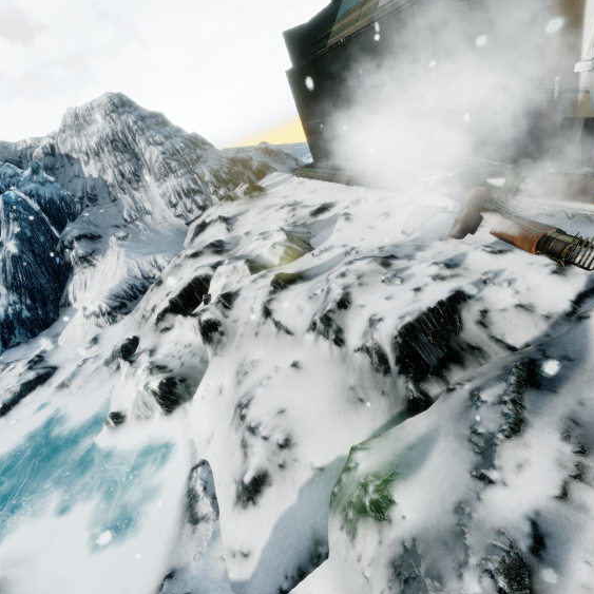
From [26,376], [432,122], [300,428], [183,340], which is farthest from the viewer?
[26,376]

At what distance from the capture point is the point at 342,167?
9622mm

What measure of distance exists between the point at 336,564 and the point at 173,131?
1547 centimetres

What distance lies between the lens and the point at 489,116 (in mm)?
5283

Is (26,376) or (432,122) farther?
(26,376)

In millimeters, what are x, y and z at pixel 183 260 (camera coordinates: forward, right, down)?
(8435, -2810, -897)

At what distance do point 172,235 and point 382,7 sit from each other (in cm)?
872

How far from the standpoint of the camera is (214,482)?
151 inches

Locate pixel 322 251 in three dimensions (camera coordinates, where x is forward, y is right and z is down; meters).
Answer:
(6.23, 0.47, -0.82)

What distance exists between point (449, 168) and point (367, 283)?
3315 mm

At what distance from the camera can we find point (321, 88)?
30.1 ft

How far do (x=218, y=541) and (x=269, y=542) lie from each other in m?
0.62

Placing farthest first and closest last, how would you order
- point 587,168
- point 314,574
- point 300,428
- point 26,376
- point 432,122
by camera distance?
1. point 26,376
2. point 432,122
3. point 587,168
4. point 300,428
5. point 314,574

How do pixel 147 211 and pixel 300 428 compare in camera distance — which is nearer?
pixel 300 428

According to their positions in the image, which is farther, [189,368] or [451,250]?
[189,368]

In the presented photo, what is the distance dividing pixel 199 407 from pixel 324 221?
467 cm

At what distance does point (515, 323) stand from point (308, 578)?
2974 millimetres

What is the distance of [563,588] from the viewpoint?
64.7 inches

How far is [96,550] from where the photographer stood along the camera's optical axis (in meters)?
4.01

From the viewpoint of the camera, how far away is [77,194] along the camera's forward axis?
1315cm

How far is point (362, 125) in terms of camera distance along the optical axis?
8.31 metres

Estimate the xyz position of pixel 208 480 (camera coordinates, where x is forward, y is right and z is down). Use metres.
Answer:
(3.87, -1.03, 2.14)

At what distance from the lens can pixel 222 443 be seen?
13.6 ft
